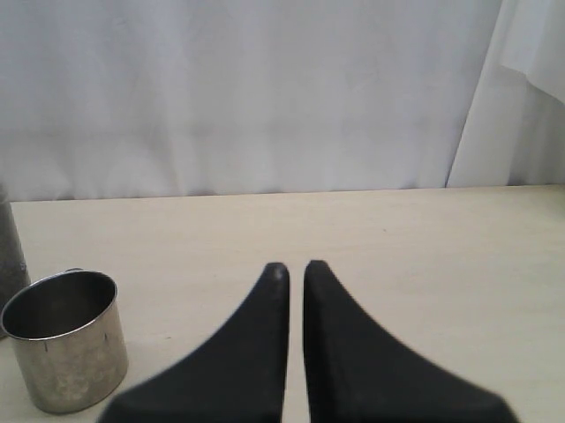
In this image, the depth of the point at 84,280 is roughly 14.9 inches.
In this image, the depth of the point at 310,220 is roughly 24.9 inches.
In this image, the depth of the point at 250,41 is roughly 23.9 inches.
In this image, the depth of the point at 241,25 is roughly 23.5 inches.
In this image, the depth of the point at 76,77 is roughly 24.3 inches.
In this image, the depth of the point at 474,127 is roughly 27.2 inches.
